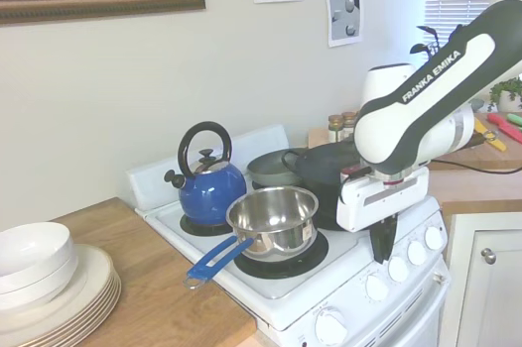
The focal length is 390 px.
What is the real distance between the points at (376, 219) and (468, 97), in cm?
29.4
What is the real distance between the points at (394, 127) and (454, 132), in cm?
10.3
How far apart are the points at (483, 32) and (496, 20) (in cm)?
1.5
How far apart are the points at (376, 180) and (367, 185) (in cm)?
2.3
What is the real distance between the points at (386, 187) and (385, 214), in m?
0.052
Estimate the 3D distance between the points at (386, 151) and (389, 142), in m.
0.012
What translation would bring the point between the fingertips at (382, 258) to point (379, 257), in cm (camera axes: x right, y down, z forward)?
-0.8, -0.4, -0.9
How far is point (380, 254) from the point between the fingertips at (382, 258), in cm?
2.0
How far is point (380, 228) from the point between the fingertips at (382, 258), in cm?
7.7
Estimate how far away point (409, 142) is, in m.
0.461
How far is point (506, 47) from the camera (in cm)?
36.6
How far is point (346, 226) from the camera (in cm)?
62.0
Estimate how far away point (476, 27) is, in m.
0.384
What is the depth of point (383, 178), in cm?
62.2
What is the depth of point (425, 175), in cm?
69.6
